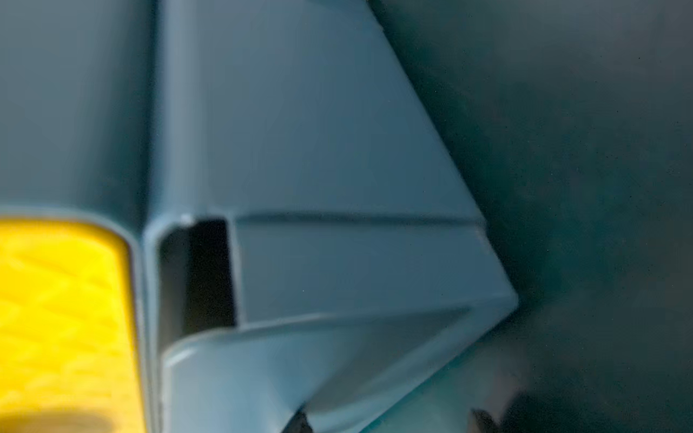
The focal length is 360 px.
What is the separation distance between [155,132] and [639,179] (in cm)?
8.7

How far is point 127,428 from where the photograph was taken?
0.108 m

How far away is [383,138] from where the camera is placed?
82 millimetres

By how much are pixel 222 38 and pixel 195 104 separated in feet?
0.070

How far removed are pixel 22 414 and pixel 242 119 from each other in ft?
0.262

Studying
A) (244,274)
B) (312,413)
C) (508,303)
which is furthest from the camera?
(312,413)

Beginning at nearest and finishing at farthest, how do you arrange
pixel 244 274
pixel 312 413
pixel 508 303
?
pixel 244 274
pixel 508 303
pixel 312 413

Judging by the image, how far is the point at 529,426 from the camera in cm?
8.4

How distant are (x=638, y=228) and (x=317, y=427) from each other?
0.098 metres

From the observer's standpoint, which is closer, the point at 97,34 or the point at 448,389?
the point at 97,34

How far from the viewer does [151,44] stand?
7.5 centimetres

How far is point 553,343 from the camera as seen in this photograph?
0.078m

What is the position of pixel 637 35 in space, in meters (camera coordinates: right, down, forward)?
(0.055, -0.032, 0.066)

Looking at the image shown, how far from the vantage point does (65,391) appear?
8.2 cm

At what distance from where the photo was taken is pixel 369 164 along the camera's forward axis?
75 millimetres

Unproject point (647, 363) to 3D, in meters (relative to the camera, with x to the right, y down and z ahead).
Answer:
(0.056, 0.025, 0.062)

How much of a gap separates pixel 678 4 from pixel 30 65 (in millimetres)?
105

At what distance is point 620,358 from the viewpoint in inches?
2.59

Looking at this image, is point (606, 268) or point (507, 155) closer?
point (606, 268)

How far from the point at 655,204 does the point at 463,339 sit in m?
0.047

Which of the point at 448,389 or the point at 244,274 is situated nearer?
the point at 244,274

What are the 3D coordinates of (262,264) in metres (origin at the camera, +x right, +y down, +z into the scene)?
(-0.012, 0.007, 0.056)

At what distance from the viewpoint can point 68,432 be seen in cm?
10.0
